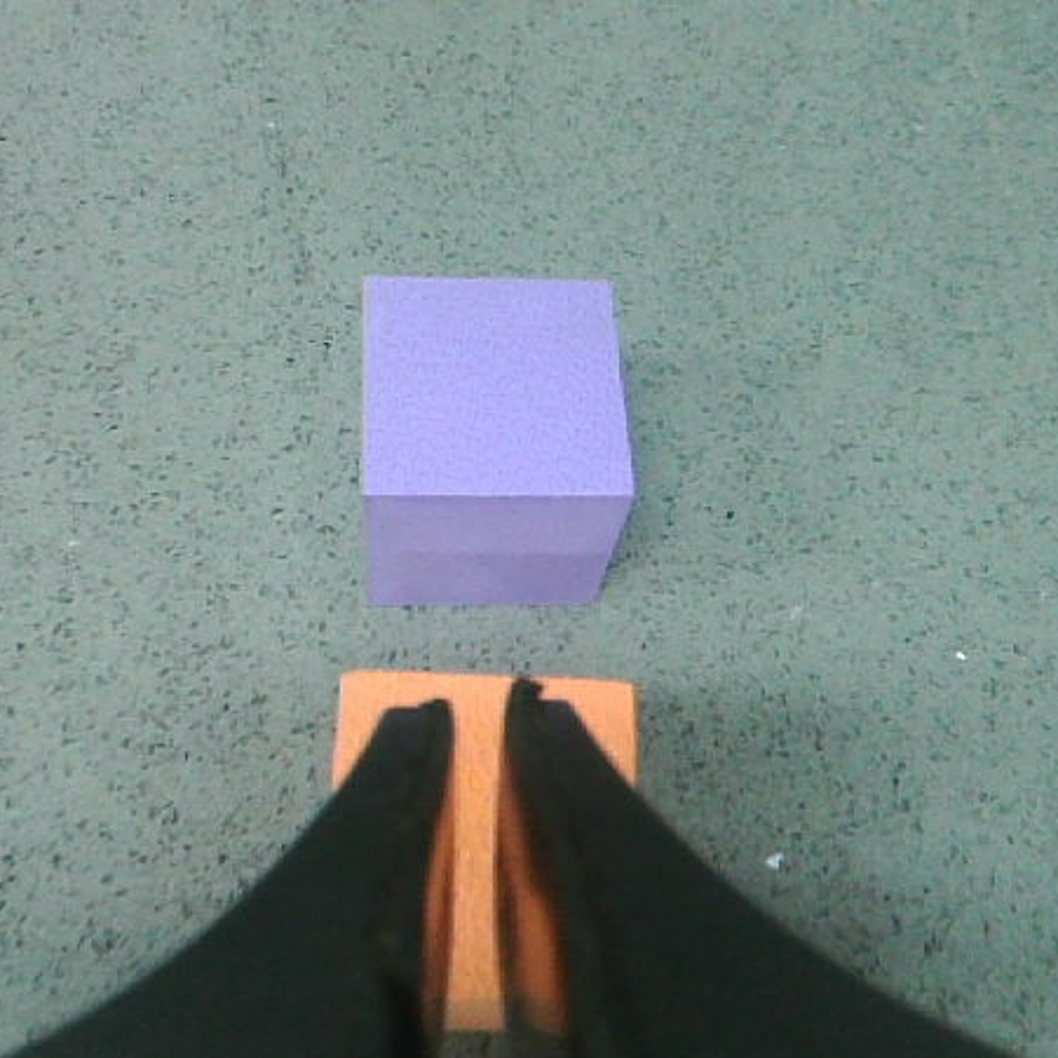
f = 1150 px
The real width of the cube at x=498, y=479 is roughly 59 millimetres.
